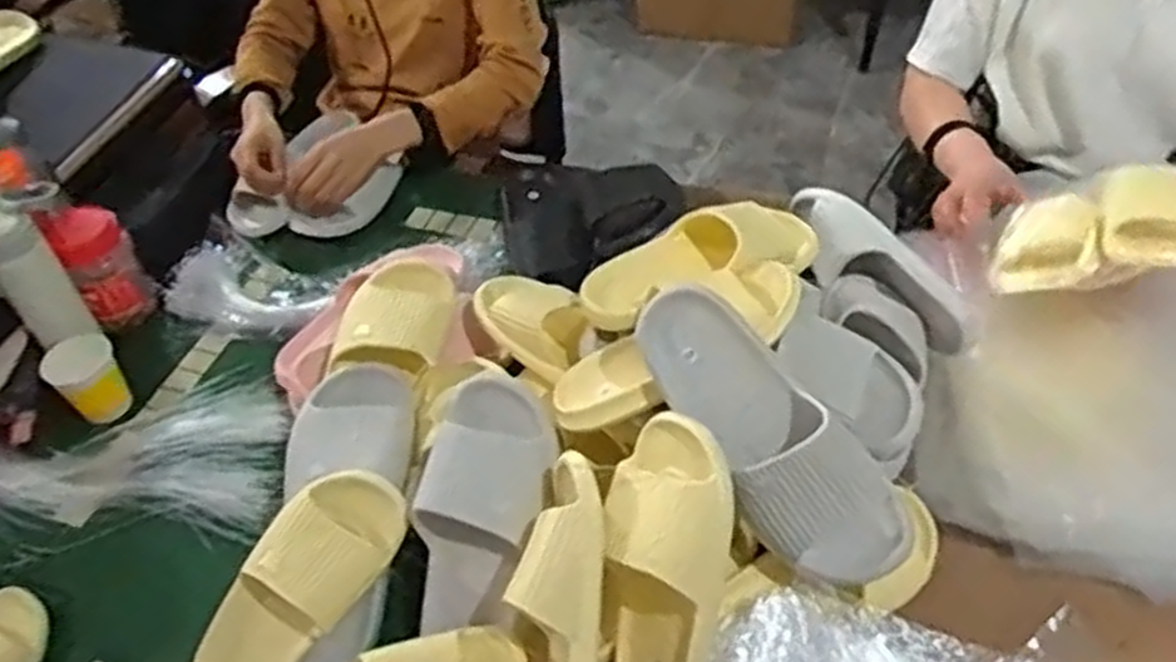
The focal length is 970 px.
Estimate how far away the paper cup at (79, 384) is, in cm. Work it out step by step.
Edges: (70, 337), (105, 424)
Physical size parallel to the image plane: about 10.4 cm
Size in the image = sqrt((105 - 70)^2 + (424 - 337)^2) = 94 px
Distance from the camera = focal length * physical size / size in the image = 970 * 10.4 / 94 = 107.3 cm
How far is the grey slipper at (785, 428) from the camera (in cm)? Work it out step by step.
Edges: (655, 295), (880, 577)
Physical size parallel to the image plane: about 30.1 cm
Size in the image = sqrt((880 - 655)^2 + (577 - 295)^2) = 361 px
Distance from the camera = focal length * physical size / size in the image = 970 * 30.1 / 361 = 80.9 cm
